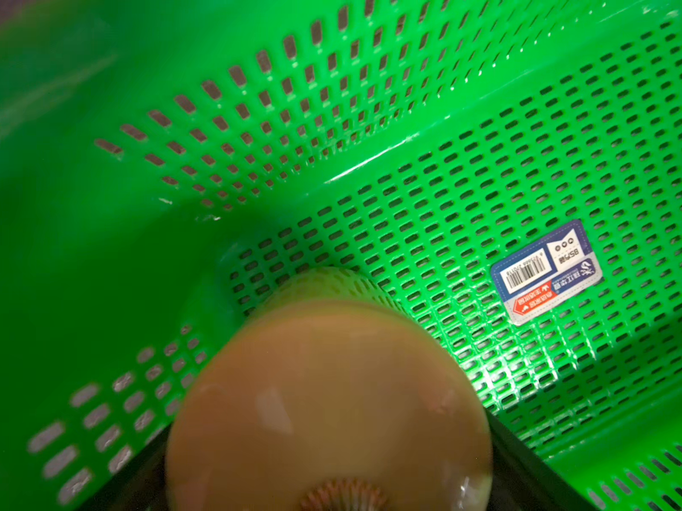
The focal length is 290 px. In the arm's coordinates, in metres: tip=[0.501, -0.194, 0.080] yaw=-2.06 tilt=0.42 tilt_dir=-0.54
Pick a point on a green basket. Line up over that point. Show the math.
Green basket: at (170, 153)
Where the gripper would land: (331, 346)
Offset right in the image ≈ -0.049 m
Offset up in the image ≈ 0.079 m
Image right, in the arm's axes = (cos(yaw), sin(yaw)) = (cos(-2.06), sin(-2.06)) = (-0.470, -0.883)
Image up, in the arm's axes = (-sin(yaw), cos(yaw)) = (0.883, -0.470)
Move = offset right × image right + offset up × image up = -0.049 × (-0.470, -0.883) + 0.079 × (0.883, -0.470) = (0.093, 0.006) m
Target = tip + move = (0.501, -0.194) + (0.093, 0.006) = (0.594, -0.188) m
Distance to move = √(0.093² + 0.006²) = 0.093 m
Lined up already (within 0.02 m)? 0.093 ≥ 0.02, so no
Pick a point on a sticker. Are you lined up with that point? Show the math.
Sticker: at (553, 268)
Where the gripper would land: (331, 346)
Offset right in the image ≈ 0.121 m
Offset up in the image ≈ 0.039 m
Image right, in the arm's axes = (cos(yaw), sin(yaw)) = (cos(-2.06), sin(-2.06)) = (-0.470, -0.883)
Image up, in the arm's axes = (-sin(yaw), cos(yaw)) = (0.883, -0.470)
Move = offset right × image right + offset up × image up = 0.121 × (-0.470, -0.883) + 0.039 × (0.883, -0.470) = (-0.022, -0.125) m
Target = tip + move = (0.501, -0.194) + (-0.022, -0.125) = (0.479, -0.319) m
Distance to move = √((-0.022)² + (-0.125)²) = 0.127 m
Lined up (within 0.02 m)? 0.127 ≥ 0.02, so no
